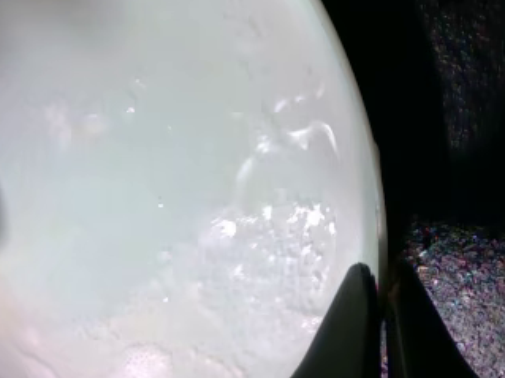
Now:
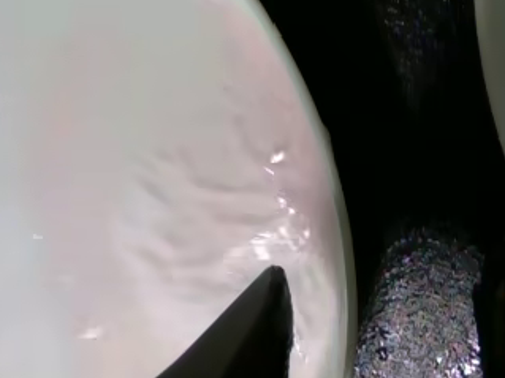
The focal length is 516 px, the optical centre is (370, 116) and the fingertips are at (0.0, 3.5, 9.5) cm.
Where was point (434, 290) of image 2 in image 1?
[502, 302]
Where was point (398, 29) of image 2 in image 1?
[481, 44]
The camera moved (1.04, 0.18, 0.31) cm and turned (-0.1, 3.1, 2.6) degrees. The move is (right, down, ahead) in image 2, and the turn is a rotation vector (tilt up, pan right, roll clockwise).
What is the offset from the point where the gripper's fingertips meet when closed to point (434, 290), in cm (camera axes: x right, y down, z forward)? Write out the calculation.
Match in image 1: (502, 302)
Lens distortion: small
Without the rotation = (502, 302) rotated by (0.1, -3.1, -2.6) degrees = (481, 293)
Disparity in x = 481 - 434 = 47 px
Pixels from centre = 481 - 370 = 111 px
Depth = (focal length · move right - pixels from centre · move ahead) / disparity = (516 · 1.04 - 111 · 0.31) / 47 = (536.64 - 34.41) / 47 = 502.23 / 47 = 10.7 cm
Right of the camera = (x - centre x) · depth / focal length = (434 - 370) · 10.7 / 516 = 1.3 cm
Down from the camera = (y - centre y) · depth / focal length = (290 - 116) · 10.7 / 516 = 3.6 cm
Offset = (right, down, depth) - fingertips = (1.3, 3.6, 10.7) - (0.0, 3.5, 9.5) = (1.3, 0.1, 1.2) cm
Would the fingertips close on that exact spot? maybe
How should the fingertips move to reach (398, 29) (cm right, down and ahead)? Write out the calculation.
Match in image 1: (481, 44)
Lens distortion: small
Without the rotation = (481, 44) rotated by (0.1, -3.1, -2.6) degrees = (449, 40)
Disparity in x = 449 - 398 = 51 px
Pixels from centre = 449 - 370 = 79 px
Depth = (focal length · move right - pixels from centre · move ahead) / disparity = (516 · 1.04 - 79 · 0.31) / 51 = (536.64 - 24.49) / 51 = 512.15 / 51 = 10.0 cm
Right of the camera = (x - centre x) · depth / focal length = (398 - 370) · 10.0 / 516 = 0.5 cm
Down from the camera = (y - centre y) · depth / focal length = (29 - 116) · 10.0 / 516 = -1.7 cm
Offset = (right, down, depth) - fingertips = (0.5, -1.7, 10.0) - (0.0, 3.5, 9.5) = (0.5, -5.2, 0.5) cm
Would the fingertips close on that exact spot? no
